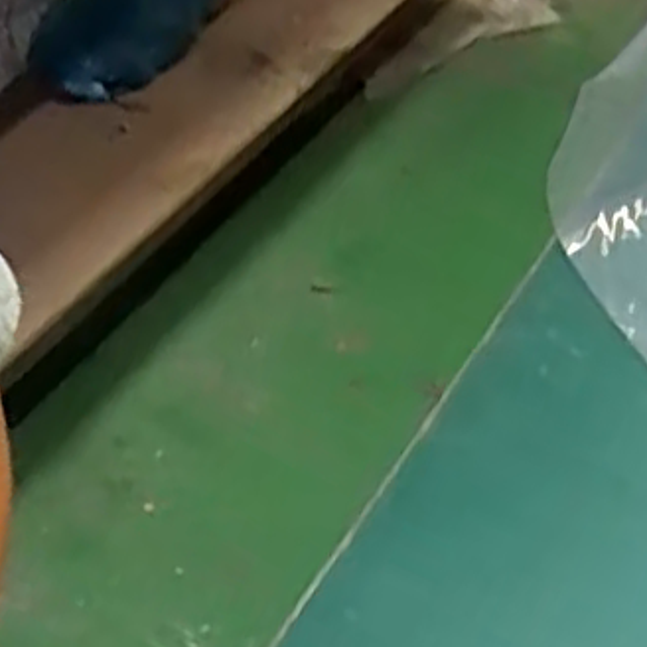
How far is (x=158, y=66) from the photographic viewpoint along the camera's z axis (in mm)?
1401

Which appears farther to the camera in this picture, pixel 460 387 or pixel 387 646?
pixel 460 387

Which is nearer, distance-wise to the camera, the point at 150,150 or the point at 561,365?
the point at 561,365

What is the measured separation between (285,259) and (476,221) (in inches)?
10.69

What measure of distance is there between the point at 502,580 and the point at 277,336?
107.5cm

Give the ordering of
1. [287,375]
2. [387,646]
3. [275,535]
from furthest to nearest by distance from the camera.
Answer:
[287,375] → [275,535] → [387,646]

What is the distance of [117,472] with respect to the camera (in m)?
1.280

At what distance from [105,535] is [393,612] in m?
0.908

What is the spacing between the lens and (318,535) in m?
1.172

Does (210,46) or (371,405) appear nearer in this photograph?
(371,405)

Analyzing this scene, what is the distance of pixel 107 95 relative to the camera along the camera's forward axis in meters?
1.416

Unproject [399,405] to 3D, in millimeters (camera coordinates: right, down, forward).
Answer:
(84, 91, 1274)

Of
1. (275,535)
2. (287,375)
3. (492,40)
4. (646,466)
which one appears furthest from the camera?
(492,40)

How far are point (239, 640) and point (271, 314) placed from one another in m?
0.487

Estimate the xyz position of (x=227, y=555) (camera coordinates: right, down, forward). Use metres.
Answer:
(-0.097, 0.237, 1.197)

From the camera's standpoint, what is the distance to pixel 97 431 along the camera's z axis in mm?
1323

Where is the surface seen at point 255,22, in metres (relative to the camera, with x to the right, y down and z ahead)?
(-0.086, -0.388, 1.504)

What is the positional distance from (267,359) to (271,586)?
322mm

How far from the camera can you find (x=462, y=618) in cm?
38.2

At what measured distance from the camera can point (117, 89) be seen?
141.3 centimetres

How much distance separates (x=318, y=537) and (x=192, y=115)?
541 millimetres

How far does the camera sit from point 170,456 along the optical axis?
51.12 inches

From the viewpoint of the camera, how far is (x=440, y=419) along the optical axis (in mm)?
440
